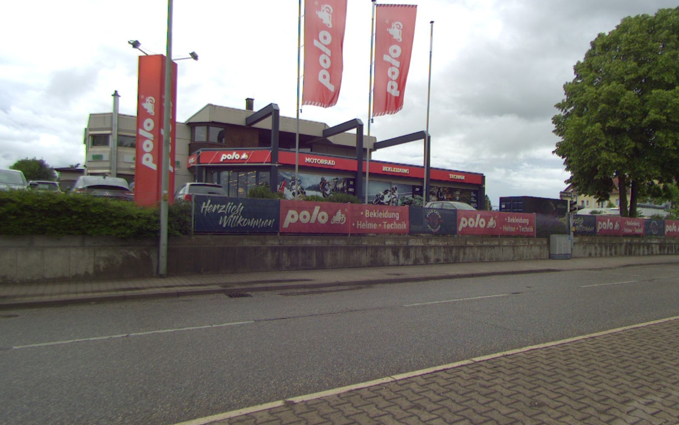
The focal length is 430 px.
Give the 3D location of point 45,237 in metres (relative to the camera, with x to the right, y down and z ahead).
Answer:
(-6.73, 0.56, 9.87)

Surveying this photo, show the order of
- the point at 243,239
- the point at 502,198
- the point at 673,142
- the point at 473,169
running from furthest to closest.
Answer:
the point at 473,169, the point at 502,198, the point at 673,142, the point at 243,239

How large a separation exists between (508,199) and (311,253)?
27.3m

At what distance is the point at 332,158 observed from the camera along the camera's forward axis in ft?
107

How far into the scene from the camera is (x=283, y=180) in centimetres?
2970

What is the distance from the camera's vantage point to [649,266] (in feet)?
54.3

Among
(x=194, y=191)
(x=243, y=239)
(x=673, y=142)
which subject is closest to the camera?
(x=243, y=239)

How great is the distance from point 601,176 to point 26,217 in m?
41.4

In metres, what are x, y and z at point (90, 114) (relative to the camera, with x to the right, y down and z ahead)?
(-18.48, -6.99, 32.04)

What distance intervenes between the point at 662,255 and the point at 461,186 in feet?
65.5

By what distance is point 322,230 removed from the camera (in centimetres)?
1431

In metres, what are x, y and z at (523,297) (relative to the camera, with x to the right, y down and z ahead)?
(3.73, 1.66, 8.77)

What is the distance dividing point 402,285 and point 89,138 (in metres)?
30.4

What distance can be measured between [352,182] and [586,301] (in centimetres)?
2636

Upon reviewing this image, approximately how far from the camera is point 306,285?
10550 mm

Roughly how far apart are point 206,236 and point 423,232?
8.38m

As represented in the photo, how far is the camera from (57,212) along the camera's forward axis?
32.4ft

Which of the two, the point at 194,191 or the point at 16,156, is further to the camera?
the point at 16,156

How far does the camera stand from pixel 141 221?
10.7 meters

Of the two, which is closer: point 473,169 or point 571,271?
point 571,271

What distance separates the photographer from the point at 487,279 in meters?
12.1

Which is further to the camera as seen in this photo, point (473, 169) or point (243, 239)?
point (473, 169)

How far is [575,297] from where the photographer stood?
28.4 feet
